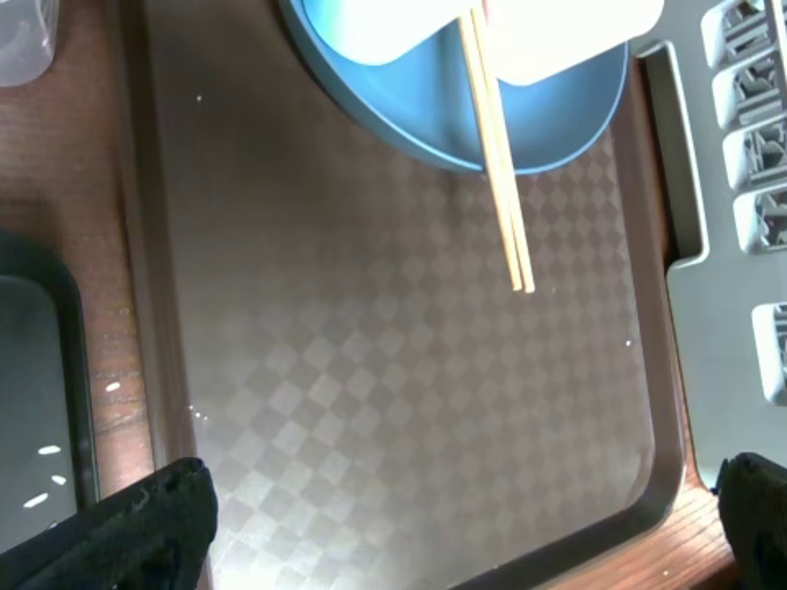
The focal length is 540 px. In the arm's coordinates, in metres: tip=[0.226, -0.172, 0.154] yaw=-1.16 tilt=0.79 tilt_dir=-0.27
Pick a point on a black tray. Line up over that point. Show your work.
Black tray: pixel (12, 407)
Going straight down, the gripper lands at: (259, 413)
Error right in the picture ≈ -0.084 m
Error up in the picture ≈ 0.005 m
Picture right, in the arm's axes = (cos(yaw), sin(yaw)) = (cos(-1.16), sin(-1.16)) = (0.399, -0.917)
Picture up, in the arm's axes = (-sin(yaw), cos(yaw)) = (0.917, 0.399)
Move = error right · picture right + error up · picture up = -0.084 · (0.399, -0.917) + 0.005 · (0.917, 0.399) = (-0.029, 0.079) m
Goal = tip + move = (0.226, -0.172) + (-0.029, 0.079) = (0.197, -0.093) m
Length of the move = √((-0.029)² + 0.079²) = 0.084 m
Lined up before the move (within 0.02 m)? 0.084 ≥ 0.02, so no
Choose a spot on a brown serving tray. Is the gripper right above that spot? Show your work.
Brown serving tray: pixel (423, 415)
Going straight down, the gripper lands at: (259, 413)
Error right in the picture ≈ 0.079 m
Error up in the picture ≈ -0.004 m
Picture right, in the arm's axes = (cos(yaw), sin(yaw)) = (cos(-1.16), sin(-1.16)) = (0.399, -0.917)
Picture up, in the arm's axes = (-sin(yaw), cos(yaw)) = (0.917, 0.399)
Move = error right · picture right + error up · picture up = 0.079 · (0.399, -0.917) + (-0.004) · (0.917, 0.399) = (0.028, -0.074) m
Goal = tip + move = (0.226, -0.172) + (0.028, -0.074) = (0.254, -0.246) m
Length of the move = √(0.028² + (-0.074)²) = 0.079 m
Lined up (within 0.02 m)? 0.079 ≥ 0.02, so no
